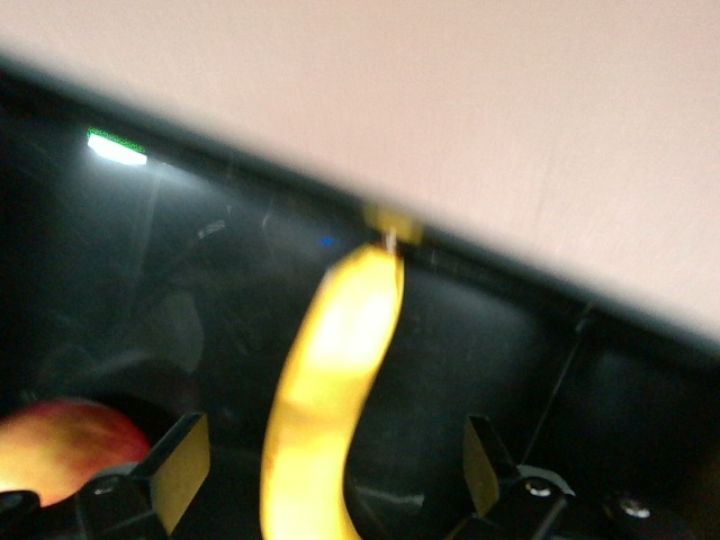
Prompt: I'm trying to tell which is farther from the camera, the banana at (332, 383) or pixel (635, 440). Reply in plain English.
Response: Checking the banana at (332, 383) against pixel (635, 440), the farther from the camera turns out to be pixel (635, 440).

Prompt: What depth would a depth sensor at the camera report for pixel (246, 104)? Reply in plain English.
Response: Looking through the camera, pixel (246, 104) is about 20.4 cm away.

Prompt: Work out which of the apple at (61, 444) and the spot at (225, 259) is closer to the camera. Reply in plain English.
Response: Measured from the camera, the closer of the apple at (61, 444) and the spot at (225, 259) is the apple.

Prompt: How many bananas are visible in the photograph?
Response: One banana

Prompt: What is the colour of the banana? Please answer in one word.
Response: Yellow

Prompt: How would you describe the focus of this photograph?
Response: The photograph is somewhat blurry.

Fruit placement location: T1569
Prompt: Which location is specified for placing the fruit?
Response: The specified location for the fruit is T1569.

